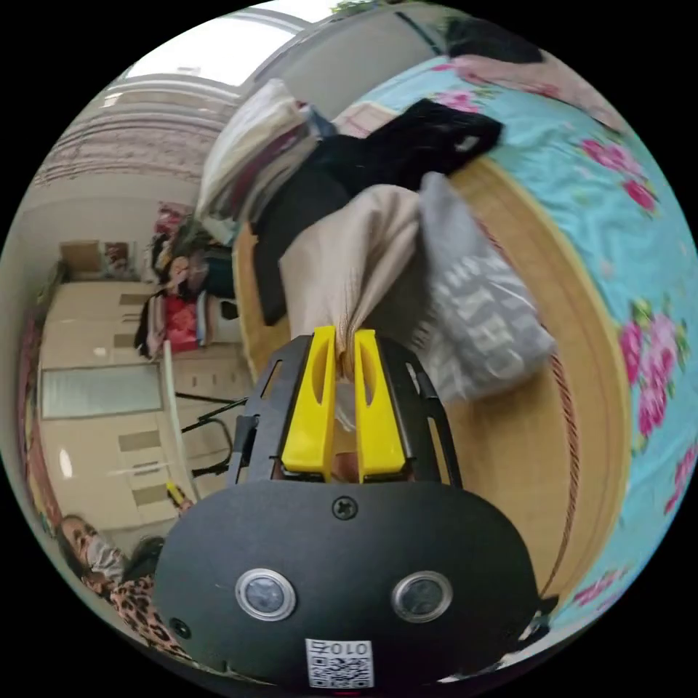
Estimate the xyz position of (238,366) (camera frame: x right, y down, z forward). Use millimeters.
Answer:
(-1161, 87, 1939)

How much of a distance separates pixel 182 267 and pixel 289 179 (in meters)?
1.47

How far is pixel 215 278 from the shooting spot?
1.39m

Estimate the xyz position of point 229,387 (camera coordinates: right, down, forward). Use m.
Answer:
(-1.194, 0.290, 1.797)

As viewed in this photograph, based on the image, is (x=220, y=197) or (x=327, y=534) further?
(x=220, y=197)

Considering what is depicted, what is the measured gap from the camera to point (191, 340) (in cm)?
139.8

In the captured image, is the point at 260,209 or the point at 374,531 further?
the point at 260,209

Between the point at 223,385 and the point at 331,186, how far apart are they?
194.6cm

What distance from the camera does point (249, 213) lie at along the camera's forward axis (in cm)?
49.0

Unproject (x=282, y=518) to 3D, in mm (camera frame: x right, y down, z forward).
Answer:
(-18, 42, 42)

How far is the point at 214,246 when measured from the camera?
1275mm

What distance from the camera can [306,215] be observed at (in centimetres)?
40.8

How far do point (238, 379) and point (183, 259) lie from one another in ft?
4.08

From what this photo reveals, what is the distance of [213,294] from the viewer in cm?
151.7

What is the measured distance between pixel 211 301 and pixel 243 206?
1.31 meters

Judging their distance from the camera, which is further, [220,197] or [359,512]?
[220,197]

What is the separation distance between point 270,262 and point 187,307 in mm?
1437

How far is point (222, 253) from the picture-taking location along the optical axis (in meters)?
1.35

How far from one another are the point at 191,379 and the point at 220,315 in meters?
0.69

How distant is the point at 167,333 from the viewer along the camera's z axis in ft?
4.20

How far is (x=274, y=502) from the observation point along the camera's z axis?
4.5 centimetres
